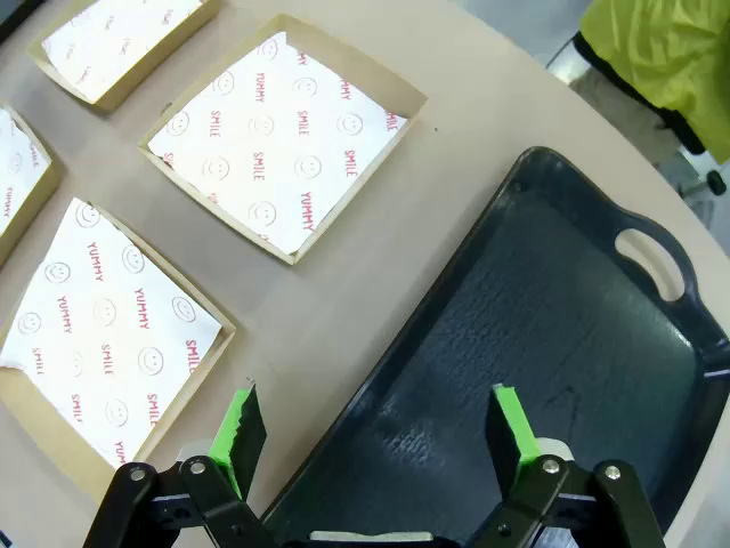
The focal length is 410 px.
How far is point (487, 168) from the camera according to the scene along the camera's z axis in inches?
11.30

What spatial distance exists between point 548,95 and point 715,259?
0.241 metres

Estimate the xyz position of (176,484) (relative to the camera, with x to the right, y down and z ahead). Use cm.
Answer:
(-5.0, 5.3, 9.2)

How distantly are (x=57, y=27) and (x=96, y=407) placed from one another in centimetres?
35.1

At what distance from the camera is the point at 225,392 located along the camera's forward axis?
0.781ft

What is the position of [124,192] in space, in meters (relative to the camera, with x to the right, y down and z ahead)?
(-0.167, -0.063, 0.249)

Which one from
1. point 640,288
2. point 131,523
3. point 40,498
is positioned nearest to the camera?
point 131,523

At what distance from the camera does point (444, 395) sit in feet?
0.812

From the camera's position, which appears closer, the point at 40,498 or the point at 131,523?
the point at 131,523

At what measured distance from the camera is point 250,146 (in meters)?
0.266

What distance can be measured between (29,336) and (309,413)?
19.8cm

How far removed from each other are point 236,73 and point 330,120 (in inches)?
3.09

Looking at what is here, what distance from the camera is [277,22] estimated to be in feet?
0.850

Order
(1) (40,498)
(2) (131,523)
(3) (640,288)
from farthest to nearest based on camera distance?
(3) (640,288), (1) (40,498), (2) (131,523)

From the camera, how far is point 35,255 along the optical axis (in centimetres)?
23.2

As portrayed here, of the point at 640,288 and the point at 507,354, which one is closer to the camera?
the point at 507,354

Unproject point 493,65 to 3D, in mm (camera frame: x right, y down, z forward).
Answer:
(108, -184, 306)

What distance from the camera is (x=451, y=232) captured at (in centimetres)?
27.5

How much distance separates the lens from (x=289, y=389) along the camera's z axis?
0.800ft

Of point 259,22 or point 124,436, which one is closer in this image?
point 124,436

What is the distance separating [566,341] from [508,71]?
226 millimetres

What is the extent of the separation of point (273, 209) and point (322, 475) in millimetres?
169

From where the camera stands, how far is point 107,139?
9.94 inches
